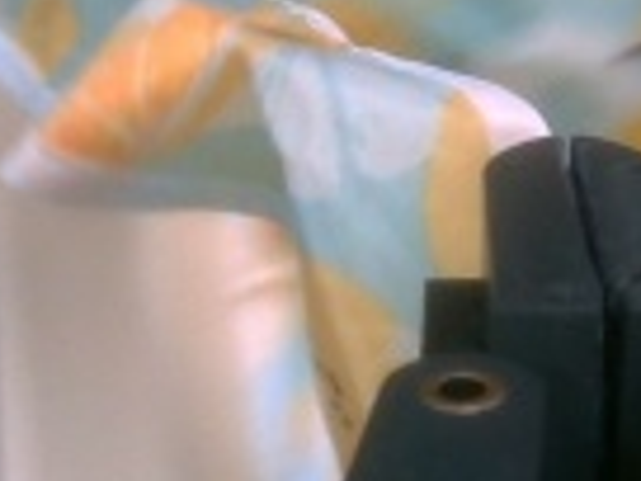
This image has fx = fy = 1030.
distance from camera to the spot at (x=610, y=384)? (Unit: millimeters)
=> approximately 80 millimeters
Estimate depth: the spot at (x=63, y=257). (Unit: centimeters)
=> approximately 27 centimeters
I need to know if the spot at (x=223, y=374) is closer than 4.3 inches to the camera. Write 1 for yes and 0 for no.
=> 0
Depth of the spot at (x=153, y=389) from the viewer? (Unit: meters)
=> approximately 0.25 meters
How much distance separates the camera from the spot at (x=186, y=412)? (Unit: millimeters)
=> approximately 244 millimeters
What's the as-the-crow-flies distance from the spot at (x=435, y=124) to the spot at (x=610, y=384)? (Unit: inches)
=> approximately 2 inches
